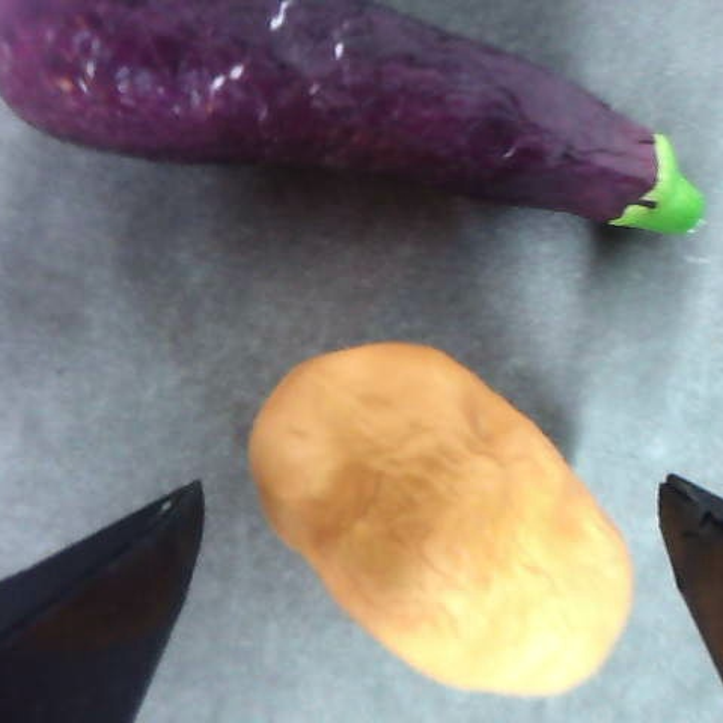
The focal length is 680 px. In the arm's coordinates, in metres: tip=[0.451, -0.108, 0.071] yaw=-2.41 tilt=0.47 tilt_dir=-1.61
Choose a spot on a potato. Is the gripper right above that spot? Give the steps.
Potato: at (445, 521)
Spot straight below the gripper: (432, 501)
Error right in the picture ≈ 0.002 m
Error up in the picture ≈ -0.003 m
Picture right, in the arm's axes = (cos(yaw), sin(yaw)) = (cos(-2.41), sin(-2.41)) = (-0.744, -0.668)
Picture up, in the arm's axes = (-sin(yaw), cos(yaw)) = (0.668, -0.744)
Move = error right × picture right + error up × picture up = 0.002 × (-0.744, -0.668) + (-0.003) × (0.668, -0.744) = (-0.003, 0.001) m
Target = tip + move = (0.451, -0.108) + (-0.003, 0.001) = (0.448, -0.107) m
Distance to move = √((-0.003)² + 0.001²) = 0.003 m
Lined up (within 0.02 m)? 0.003 < 0.02, so yes
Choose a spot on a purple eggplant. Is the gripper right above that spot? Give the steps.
Purple eggplant: at (315, 100)
Spot straight below the gripper: (432, 501)
Error right in the picture ≈ -0.019 m
Error up in the picture ≈ 0.079 m
Picture right, in the arm's axes = (cos(yaw), sin(yaw)) = (cos(-2.41), sin(-2.41)) = (-0.744, -0.668)
Picture up, in the arm's axes = (-sin(yaw), cos(yaw)) = (0.668, -0.744)
Move = error right × picture right + error up × picture up = -0.019 × (-0.744, -0.668) + 0.079 × (0.668, -0.744) = (0.067, -0.046) m
Target = tip + move = (0.451, -0.108) + (0.067, -0.046) = (0.518, -0.154) m
Distance to move = √(0.067² + (-0.046)²) = 0.081 m
Lined up (within 0.02 m)? 0.081 ≥ 0.02, so no
